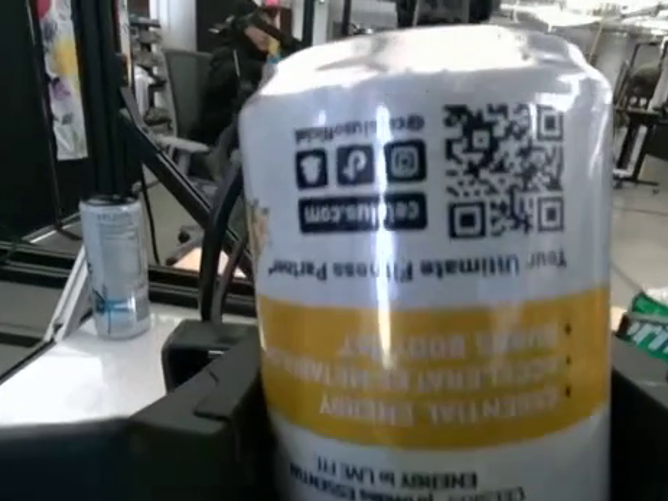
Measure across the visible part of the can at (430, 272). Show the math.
Actual size: about 5.0 cm
Endpoints: (257, 272), (608, 272)
Size in pixels = 608 - 257 = 351 px
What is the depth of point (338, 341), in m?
0.06
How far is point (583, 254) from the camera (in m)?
0.06
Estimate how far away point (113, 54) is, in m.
0.51
